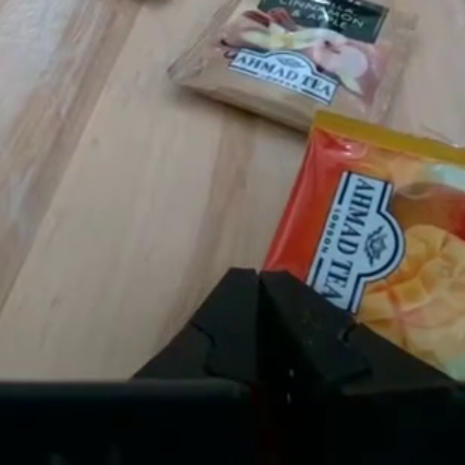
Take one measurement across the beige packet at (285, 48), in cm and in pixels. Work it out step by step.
Physical span ≈ 5.6 cm
Edge pixels: (208, 24), (397, 85)
Apparent span = √((397 - 208)² + (85 - 24)²) = 199 px
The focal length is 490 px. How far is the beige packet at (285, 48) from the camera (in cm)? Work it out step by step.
Distance from the camera = focal length · physical span / apparent span = 490 · 5.6 / 199 = 13.8 cm
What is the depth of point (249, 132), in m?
0.120
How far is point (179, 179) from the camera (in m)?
0.111
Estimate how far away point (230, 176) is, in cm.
11.2
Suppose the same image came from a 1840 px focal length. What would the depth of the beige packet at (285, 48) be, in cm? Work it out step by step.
Distance from the camera = focal length · physical span / apparent span = 1840 · 5.6 / 199 = 51.8 cm
